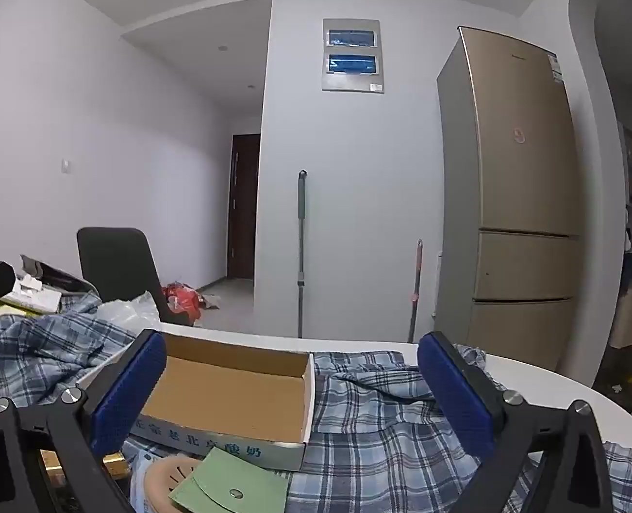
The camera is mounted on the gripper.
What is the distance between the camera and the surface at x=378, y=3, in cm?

129.1

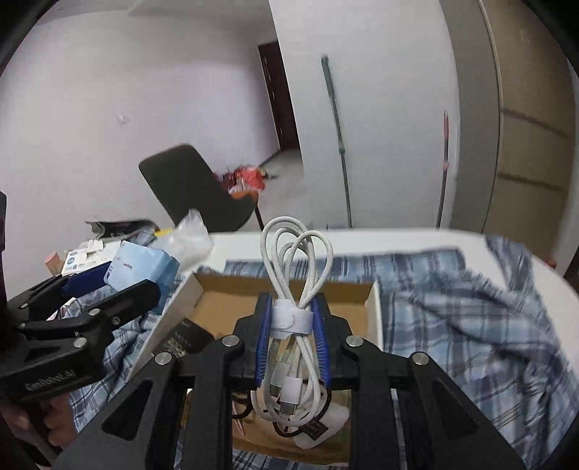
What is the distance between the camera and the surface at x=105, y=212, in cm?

120.2

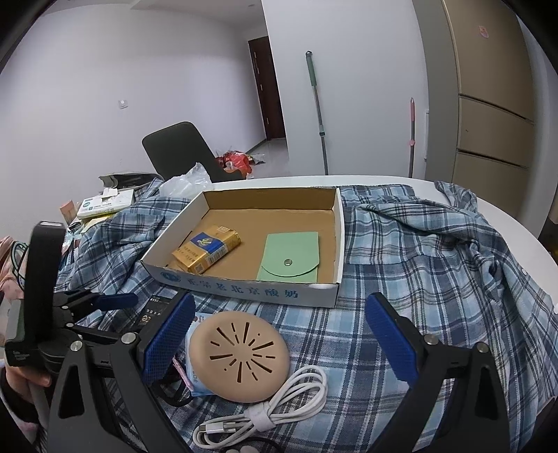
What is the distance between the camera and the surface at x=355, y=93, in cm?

102.6

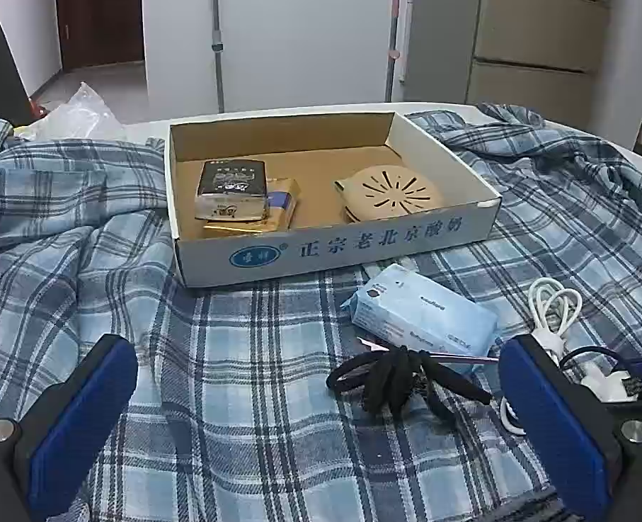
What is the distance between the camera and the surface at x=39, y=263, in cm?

24.9

